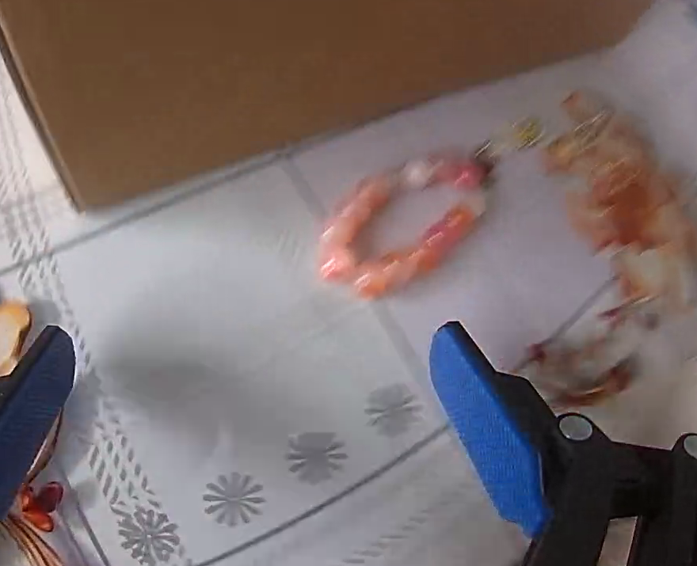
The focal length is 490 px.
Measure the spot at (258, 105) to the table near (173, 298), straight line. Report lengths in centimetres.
About 5.7 cm, straight-line.
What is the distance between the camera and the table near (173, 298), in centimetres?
Roughly 12.6 cm.
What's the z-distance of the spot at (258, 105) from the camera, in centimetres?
The spot at (258, 105) sits about 12.1 cm away.
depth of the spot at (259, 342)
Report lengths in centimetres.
Estimated at 12.9 cm.
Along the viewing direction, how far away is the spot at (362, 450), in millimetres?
About 126 mm.
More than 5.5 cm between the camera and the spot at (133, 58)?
Yep.
